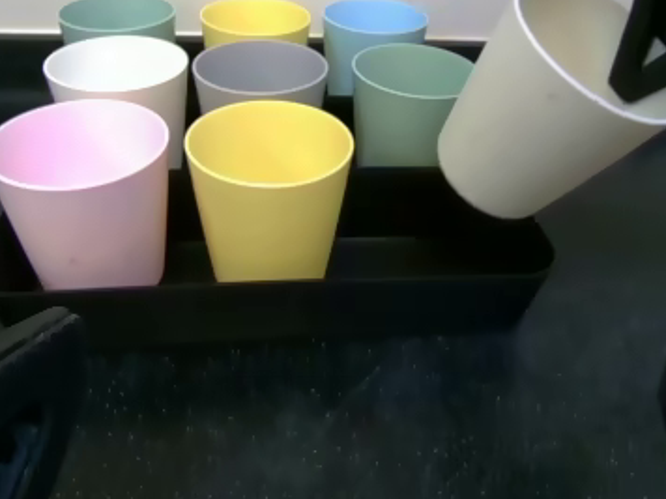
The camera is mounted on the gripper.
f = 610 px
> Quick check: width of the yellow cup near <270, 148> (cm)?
6.7 cm
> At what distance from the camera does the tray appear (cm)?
29.2 cm
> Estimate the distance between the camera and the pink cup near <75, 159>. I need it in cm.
30.9 cm
